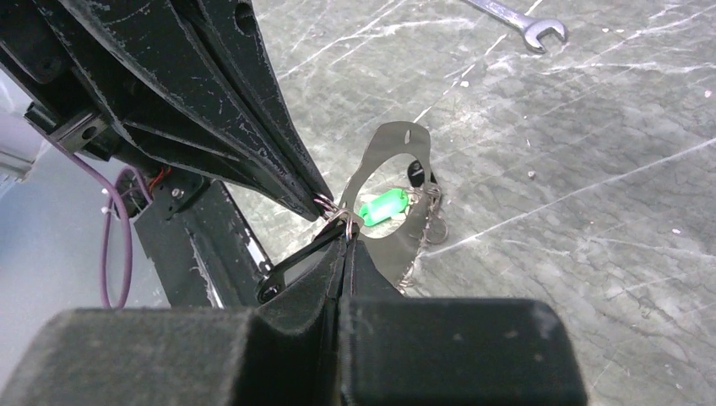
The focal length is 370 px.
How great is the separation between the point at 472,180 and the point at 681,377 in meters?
0.183

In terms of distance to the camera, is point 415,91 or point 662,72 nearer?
point 662,72

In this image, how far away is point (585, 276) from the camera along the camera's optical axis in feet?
0.833

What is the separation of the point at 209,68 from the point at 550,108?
0.937 feet

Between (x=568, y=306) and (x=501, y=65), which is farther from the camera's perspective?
(x=501, y=65)

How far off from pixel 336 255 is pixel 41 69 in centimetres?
9.6

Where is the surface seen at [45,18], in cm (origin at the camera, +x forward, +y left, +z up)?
(8.6, 7.6, 4.3)

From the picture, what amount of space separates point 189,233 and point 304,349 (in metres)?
0.419

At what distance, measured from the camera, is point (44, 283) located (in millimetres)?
501

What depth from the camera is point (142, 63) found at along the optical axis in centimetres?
9.2

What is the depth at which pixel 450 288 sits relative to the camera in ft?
0.943

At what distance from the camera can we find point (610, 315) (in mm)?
240

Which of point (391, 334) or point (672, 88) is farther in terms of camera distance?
point (672, 88)

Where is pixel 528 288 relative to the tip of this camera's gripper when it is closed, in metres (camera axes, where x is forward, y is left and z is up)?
(0.116, -0.125, -0.044)

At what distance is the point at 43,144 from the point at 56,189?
132 mm

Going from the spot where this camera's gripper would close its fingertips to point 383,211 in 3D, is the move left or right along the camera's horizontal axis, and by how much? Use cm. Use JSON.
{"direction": "right", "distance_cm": 2.2}

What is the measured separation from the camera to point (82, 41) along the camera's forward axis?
0.095m

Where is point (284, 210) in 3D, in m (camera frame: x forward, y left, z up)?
(0.382, 0.083, -0.009)

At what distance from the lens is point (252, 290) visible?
1.180ft

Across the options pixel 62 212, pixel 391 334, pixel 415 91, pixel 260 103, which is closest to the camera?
pixel 391 334

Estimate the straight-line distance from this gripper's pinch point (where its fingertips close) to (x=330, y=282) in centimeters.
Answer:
5.3

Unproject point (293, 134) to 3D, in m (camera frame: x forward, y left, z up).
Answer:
(0.133, 0.026, 0.024)

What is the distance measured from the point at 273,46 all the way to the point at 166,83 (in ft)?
1.408

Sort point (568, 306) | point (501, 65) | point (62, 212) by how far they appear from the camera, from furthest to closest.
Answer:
1. point (62, 212)
2. point (501, 65)
3. point (568, 306)

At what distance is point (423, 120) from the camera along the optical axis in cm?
35.1

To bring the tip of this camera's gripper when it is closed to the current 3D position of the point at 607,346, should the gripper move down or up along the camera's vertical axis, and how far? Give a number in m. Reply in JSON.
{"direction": "down", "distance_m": 0.075}

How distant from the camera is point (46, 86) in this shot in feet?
0.379
